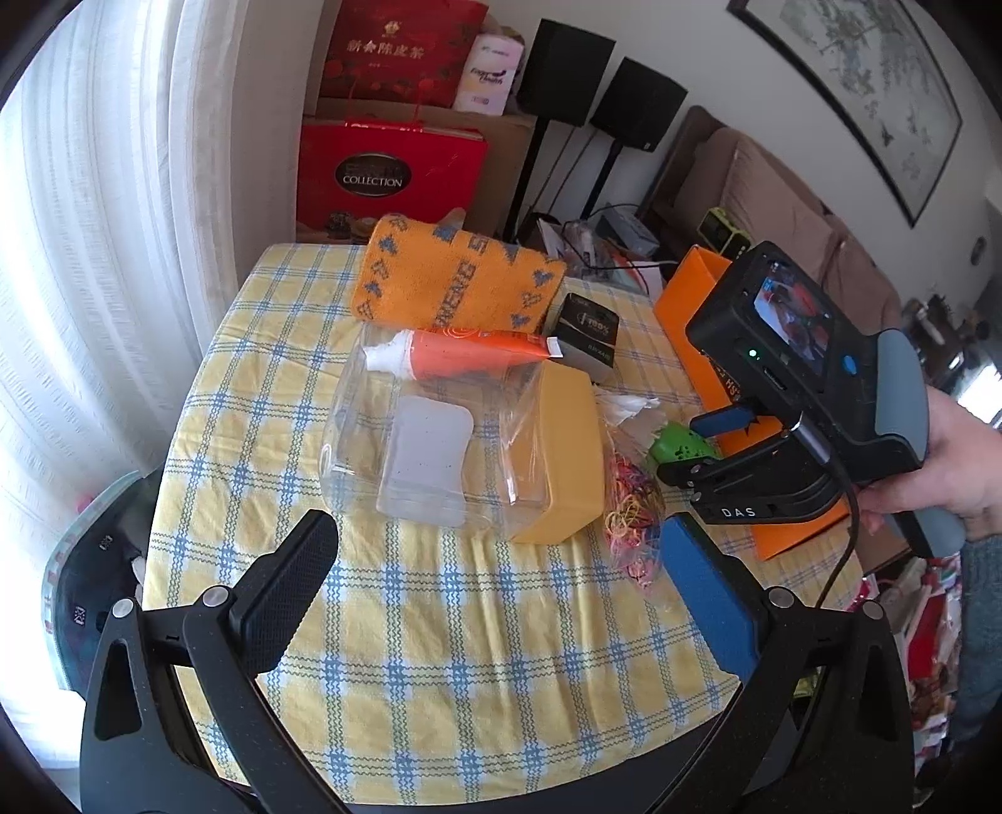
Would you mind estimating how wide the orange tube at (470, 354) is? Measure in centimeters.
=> 2.4
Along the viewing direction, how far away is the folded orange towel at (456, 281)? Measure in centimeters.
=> 24.2
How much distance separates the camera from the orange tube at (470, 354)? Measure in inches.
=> 8.6
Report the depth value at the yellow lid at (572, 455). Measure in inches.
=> 6.7
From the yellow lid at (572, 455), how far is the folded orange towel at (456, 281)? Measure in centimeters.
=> 13.9
